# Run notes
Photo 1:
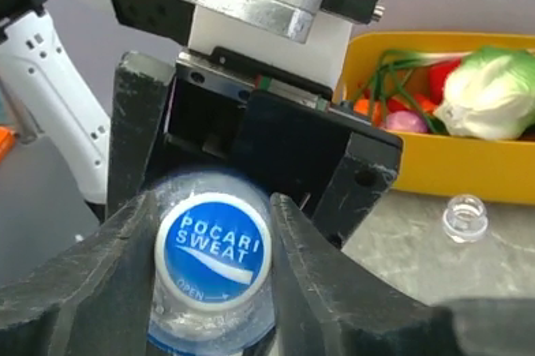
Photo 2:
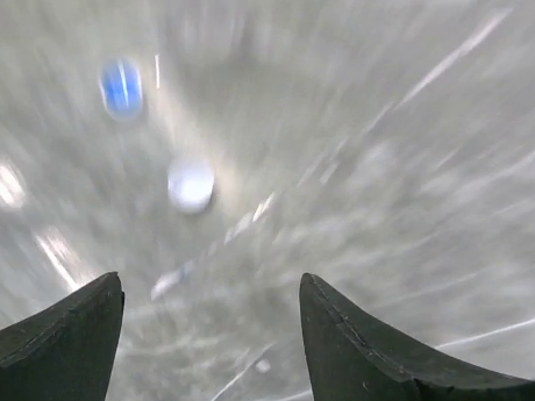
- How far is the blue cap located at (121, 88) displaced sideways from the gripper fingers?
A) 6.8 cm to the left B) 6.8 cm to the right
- A) 6.8 cm to the left
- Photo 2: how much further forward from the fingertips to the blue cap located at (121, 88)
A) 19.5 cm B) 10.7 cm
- A) 19.5 cm
